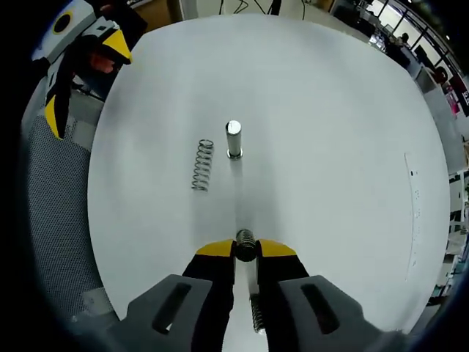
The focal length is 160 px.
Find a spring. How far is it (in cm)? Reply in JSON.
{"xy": [204, 157], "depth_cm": 16.1}
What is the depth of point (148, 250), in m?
0.14
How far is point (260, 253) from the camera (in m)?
0.09
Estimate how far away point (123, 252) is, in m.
0.13
